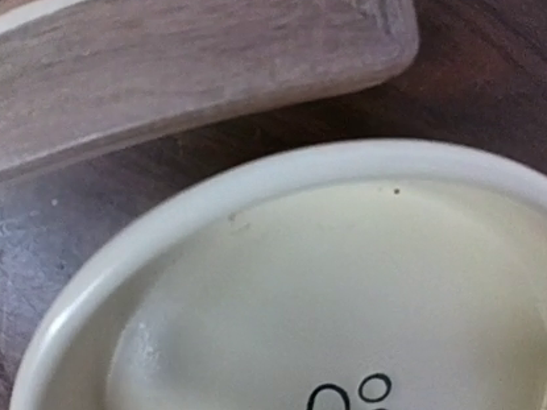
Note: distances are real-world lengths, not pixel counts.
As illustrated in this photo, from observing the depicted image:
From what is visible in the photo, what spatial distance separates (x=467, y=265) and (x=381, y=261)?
1.8cm

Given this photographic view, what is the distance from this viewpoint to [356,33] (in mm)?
63

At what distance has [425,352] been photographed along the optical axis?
0.282 feet

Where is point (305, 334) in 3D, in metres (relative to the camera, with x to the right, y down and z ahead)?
(0.006, 0.025, 0.084)

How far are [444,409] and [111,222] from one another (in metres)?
0.084

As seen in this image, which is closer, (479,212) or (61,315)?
(61,315)

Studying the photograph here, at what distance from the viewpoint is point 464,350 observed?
0.283ft

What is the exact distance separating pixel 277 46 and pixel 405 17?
0.020 metres

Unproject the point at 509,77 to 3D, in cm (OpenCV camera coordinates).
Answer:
(5.3, -3.0, 9.0)

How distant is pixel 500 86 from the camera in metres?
0.090

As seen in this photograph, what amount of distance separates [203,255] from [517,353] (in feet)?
0.238

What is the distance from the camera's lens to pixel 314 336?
0.084 m

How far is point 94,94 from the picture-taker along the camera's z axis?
6.3 cm

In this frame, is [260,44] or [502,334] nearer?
[260,44]

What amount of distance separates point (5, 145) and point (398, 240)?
71mm

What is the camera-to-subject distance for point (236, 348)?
0.273 feet

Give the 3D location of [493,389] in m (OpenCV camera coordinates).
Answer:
(0.051, 0.043, 0.089)

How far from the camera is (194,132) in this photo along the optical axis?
0.088 meters

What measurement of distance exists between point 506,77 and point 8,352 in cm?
13.4

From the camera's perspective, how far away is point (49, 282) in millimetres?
91

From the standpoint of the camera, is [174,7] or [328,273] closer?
[174,7]
